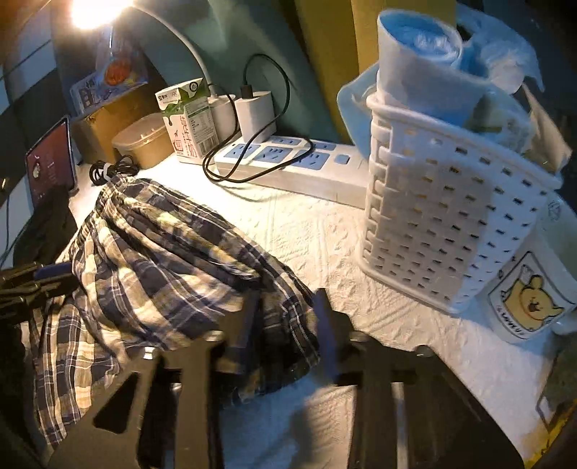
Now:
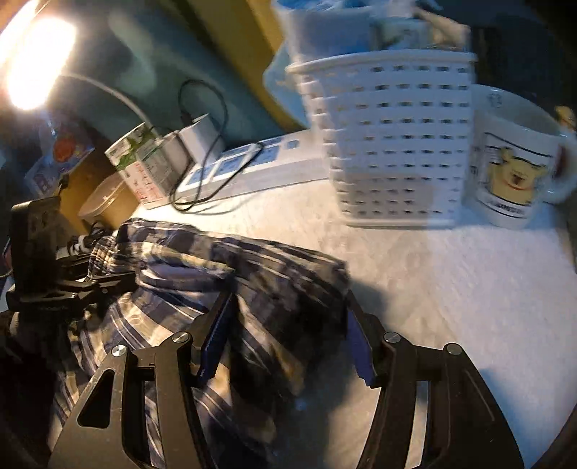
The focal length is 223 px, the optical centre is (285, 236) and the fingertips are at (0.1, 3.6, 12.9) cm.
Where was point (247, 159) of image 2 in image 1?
[292, 155]
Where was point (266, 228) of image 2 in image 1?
[284, 237]
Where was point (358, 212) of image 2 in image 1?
[375, 265]
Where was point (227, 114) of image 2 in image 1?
[288, 101]
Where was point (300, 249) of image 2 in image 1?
[305, 288]
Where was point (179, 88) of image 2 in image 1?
[248, 57]
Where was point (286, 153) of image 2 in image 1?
[333, 167]
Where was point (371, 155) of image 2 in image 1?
[412, 226]
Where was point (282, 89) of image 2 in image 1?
[353, 107]
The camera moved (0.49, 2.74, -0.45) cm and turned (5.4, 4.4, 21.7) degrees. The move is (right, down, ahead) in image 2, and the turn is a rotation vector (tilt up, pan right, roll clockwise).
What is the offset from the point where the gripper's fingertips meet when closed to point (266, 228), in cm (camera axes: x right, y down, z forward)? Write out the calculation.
Match in image 1: (284, 237)
Lens distortion: small
Without the rotation = (284, 237) rotated by (-5.4, -4.4, -21.7) degrees = (272, 261)
Disparity in y = 261 - 228 = 33 px
Pixels from centre = 261 - 236 = 25 px
Depth = (focal length * move down - pixels from centre * move ahead) / disparity = (223 * 2.74 - 25 * (-0.45)) / 33 = (611.02 - (-11.25)) / 33 = 622.27 / 33 = 18.9 cm
Right of the camera = (x - centre x) * depth / focal length = (266 - 285) * 18.9 / 223 = -1.6 cm
Down from the camera = (y - centre y) * depth / focal length = (228 - 236) * 18.9 / 223 = -0.7 cm
Offset = (right, down, depth) - fingertips = (-1.6, -0.7, 18.9) - (0.1, 3.6, 12.9) = (-1.7, -4.3, 6.0) cm
Is that point where the fingertips would close? no
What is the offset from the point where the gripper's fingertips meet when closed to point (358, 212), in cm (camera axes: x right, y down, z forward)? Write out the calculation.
Match in image 1: (375, 265)
Lens distortion: small
Without the rotation = (375, 265) rotated by (-5.4, -4.4, -21.7) degrees = (365, 253)
Disparity in y = 253 - 212 = 41 px
Pixels from centre = 253 - 236 = 17 px
Depth = (focal length * move down - pixels from centre * move ahead) / disparity = (223 * 2.74 - 17 * (-0.45)) / 41 = (611.02 - (-7.65)) / 41 = 618.67 / 41 = 15.1 cm
Right of the camera: about 5.1 cm
Down from the camera: about -1.7 cm
Offset = (right, down, depth) - fingertips = (5.1, -1.7, 15.1) - (0.1, 3.6, 12.9) = (5.0, -5.3, 2.2) cm
Is that point where the fingertips would close? no
